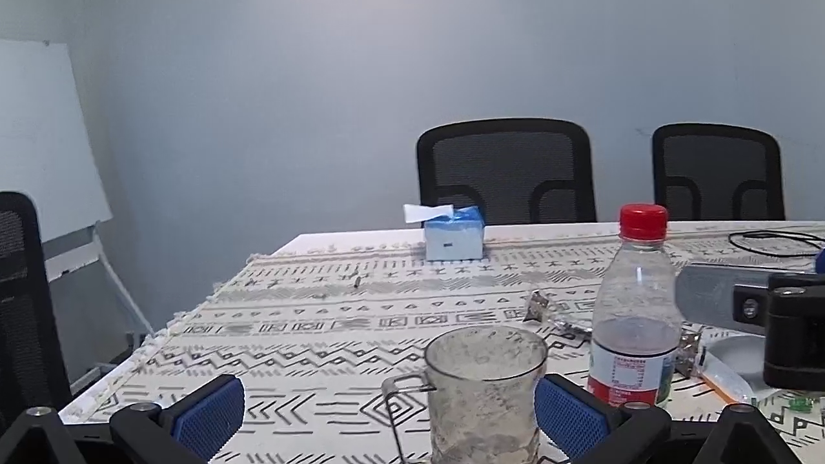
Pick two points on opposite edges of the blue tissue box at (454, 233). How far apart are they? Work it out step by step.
True size ≈ 9.9 cm
Edge pixels: (425, 235), (483, 232)
Size in the image = √((483 - 425)² + (235 - 232)²) = 58 px
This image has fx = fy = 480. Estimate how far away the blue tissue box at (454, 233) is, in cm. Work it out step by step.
Distance from the camera = focal length · true size / size in the image = 480 · 9.9 / 58 = 81.9 cm
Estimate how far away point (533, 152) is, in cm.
110.6
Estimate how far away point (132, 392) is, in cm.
43.2
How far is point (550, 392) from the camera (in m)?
0.132
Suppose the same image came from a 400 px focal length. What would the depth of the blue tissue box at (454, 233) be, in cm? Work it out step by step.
Distance from the camera = focal length · true size / size in the image = 400 · 9.9 / 58 = 68.3 cm
